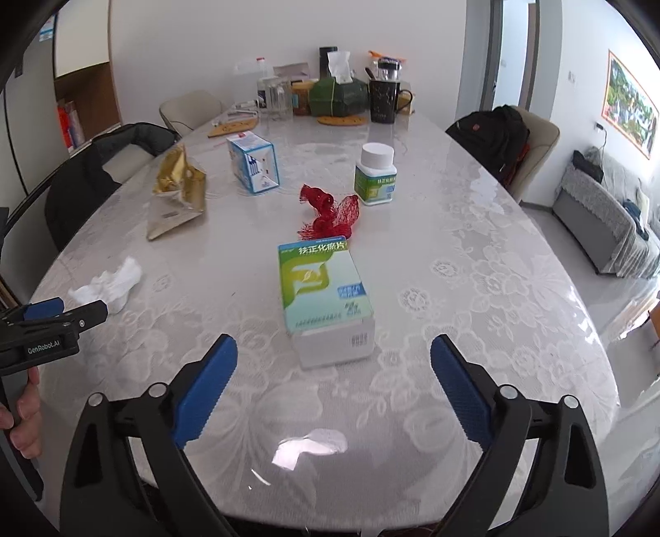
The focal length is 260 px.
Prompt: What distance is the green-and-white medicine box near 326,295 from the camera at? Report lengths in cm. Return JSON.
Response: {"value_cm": 14.4}

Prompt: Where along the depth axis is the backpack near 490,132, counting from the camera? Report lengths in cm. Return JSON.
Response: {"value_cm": 69.8}

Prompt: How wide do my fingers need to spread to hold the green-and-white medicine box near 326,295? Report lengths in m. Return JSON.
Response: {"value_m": 0.048}

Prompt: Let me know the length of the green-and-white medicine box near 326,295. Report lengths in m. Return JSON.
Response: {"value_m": 0.084}

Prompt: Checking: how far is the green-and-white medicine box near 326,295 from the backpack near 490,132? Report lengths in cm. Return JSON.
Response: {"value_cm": 94.1}

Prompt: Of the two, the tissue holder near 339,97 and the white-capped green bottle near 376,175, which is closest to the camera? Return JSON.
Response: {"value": "white-capped green bottle"}

